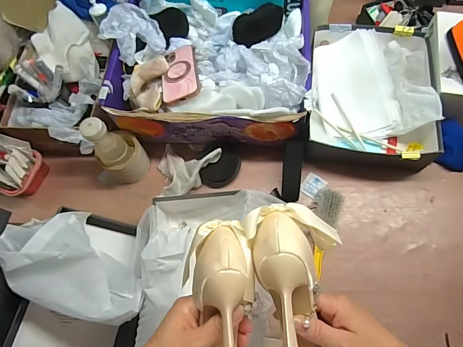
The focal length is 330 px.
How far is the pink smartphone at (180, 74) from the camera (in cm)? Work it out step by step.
Edge pixels: (180, 47), (180, 100)
Actual size across the view: about 10.5 cm
Size in pixels = 100 - 47 = 53 px
Distance = focal length * actual size / size in pixels = 330 * 10.5 / 53 = 65.4 cm
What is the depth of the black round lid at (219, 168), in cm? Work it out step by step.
Edge pixels: (234, 152), (207, 186)
Actual size across the view: about 9.3 cm
Size in pixels = sqrt((234 - 207)^2 + (186 - 152)^2) = 43 px
Distance = focal length * actual size / size in pixels = 330 * 9.3 / 43 = 71.4 cm
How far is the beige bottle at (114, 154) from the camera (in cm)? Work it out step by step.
Edge pixels: (92, 116), (133, 183)
Actual size across the view: about 15.6 cm
Size in pixels = sqrt((133 - 92)^2 + (183 - 116)^2) = 79 px
Distance = focal length * actual size / size in pixels = 330 * 15.6 / 79 = 65.2 cm
